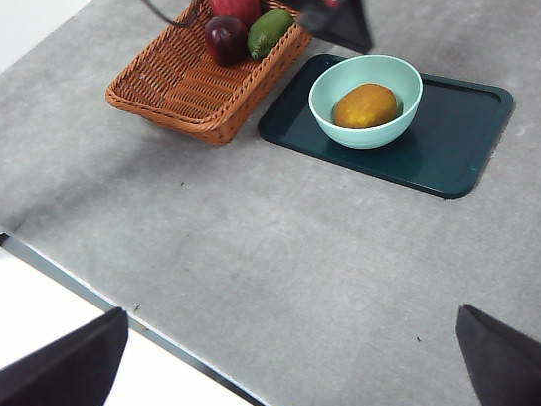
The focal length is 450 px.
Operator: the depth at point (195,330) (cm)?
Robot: Maybe 42.9cm.
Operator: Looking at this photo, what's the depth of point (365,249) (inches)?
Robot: It's 17.1in away.
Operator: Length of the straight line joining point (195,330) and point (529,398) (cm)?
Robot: Roughly 37.2cm.
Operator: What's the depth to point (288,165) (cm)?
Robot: Depth: 52.3cm.
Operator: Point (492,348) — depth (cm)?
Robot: Close to 10.0cm.
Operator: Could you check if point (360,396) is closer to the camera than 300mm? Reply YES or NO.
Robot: NO
